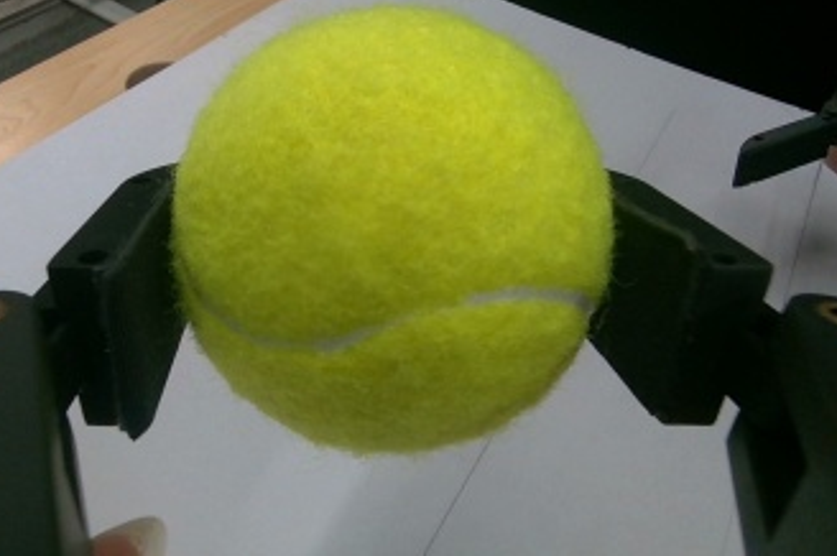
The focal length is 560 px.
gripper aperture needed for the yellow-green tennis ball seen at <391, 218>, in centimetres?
Somewhere near 6.5 cm.
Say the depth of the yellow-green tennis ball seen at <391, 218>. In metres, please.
It's roughly 0.069 m from the lens.
